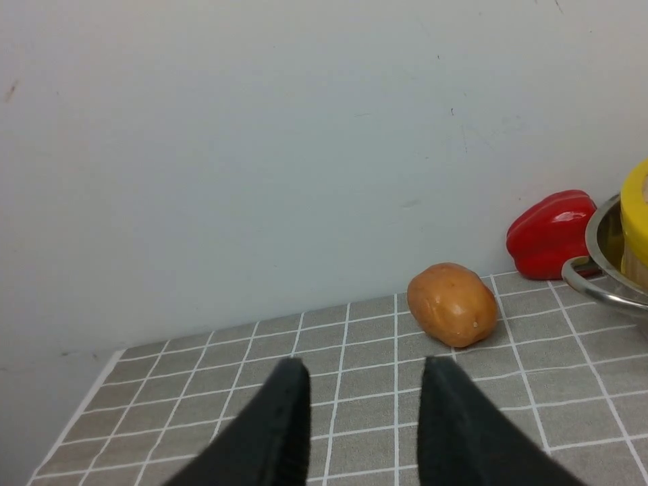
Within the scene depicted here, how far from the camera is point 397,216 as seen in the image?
0.581 metres

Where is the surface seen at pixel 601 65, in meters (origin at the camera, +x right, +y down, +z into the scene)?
(0.236, -0.151, 0.514)

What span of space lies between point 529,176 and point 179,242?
0.341m

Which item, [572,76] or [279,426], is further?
[572,76]

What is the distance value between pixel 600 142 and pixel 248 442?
53.7 cm

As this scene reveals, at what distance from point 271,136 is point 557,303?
0.291m

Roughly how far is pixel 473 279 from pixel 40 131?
0.405m

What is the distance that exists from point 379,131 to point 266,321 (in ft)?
0.745

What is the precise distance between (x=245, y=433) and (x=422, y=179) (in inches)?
19.52

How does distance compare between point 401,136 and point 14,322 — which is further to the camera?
point 14,322

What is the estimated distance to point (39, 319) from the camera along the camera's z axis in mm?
654

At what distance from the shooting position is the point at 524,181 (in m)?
0.559

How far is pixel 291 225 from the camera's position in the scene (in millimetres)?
591

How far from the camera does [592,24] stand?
50.1 centimetres

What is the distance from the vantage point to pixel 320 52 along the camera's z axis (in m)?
0.522

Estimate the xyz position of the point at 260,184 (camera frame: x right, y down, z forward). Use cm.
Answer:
(-5.9, -5.5, 57.6)

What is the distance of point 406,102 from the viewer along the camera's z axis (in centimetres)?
53.6

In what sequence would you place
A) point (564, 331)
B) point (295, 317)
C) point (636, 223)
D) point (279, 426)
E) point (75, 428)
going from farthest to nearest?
1. point (295, 317)
2. point (75, 428)
3. point (564, 331)
4. point (636, 223)
5. point (279, 426)

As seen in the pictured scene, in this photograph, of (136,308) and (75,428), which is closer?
(75,428)

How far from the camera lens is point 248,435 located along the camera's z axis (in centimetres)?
8.6

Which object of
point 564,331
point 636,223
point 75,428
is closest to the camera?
point 636,223

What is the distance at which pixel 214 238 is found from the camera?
23.73 inches

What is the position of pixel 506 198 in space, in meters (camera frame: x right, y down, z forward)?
(0.172, -0.042, 0.567)
